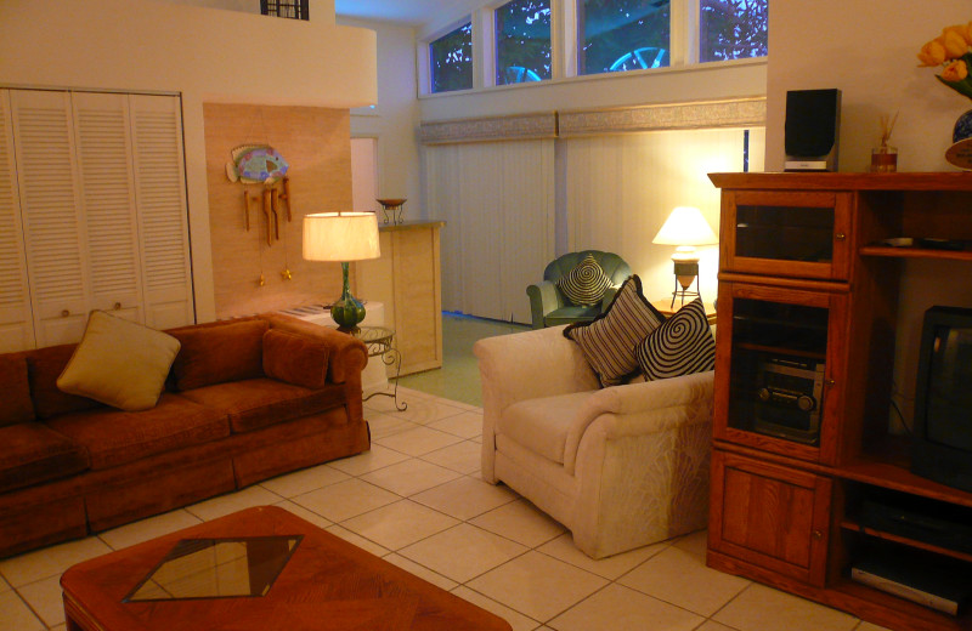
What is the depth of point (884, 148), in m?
2.787
